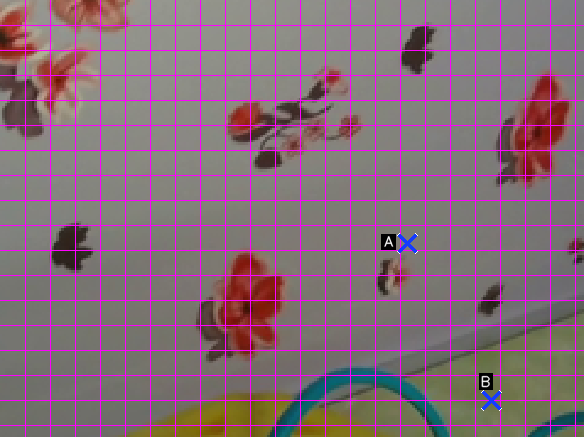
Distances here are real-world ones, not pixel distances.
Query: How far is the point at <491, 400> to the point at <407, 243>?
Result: Roughly 169 mm
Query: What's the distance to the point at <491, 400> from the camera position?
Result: Roughly 645 mm
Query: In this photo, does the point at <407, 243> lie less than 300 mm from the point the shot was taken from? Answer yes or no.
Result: No
